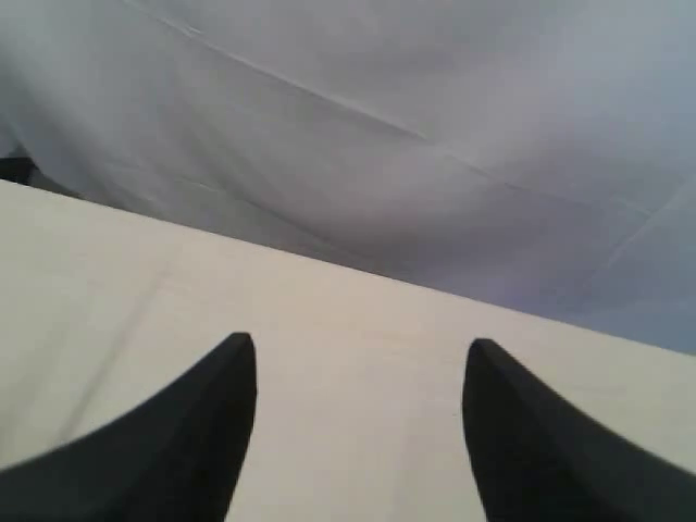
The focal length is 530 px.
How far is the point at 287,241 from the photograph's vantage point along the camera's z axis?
2.290 ft

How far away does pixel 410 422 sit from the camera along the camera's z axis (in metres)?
0.30

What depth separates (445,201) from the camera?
1.756 feet

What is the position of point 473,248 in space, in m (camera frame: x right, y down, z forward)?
(0.134, 0.008, 0.569)

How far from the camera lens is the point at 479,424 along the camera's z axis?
91mm

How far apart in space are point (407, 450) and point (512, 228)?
0.30 metres

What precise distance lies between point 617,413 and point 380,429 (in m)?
0.14

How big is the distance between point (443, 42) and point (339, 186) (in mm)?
197

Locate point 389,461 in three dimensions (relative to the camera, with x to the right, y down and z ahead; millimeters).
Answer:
(23, 120, 292)

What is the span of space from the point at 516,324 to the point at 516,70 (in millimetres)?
209

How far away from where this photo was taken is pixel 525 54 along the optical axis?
1.372 feet

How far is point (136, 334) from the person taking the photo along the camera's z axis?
322mm

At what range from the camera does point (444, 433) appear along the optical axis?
300 millimetres

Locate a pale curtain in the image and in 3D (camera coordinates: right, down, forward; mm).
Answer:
(435, 131), at (80, -100, 489)

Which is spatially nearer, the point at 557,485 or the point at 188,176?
the point at 557,485

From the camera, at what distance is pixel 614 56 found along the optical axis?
0.39 metres

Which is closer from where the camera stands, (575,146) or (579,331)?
(579,331)

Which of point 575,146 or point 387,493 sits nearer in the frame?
point 387,493
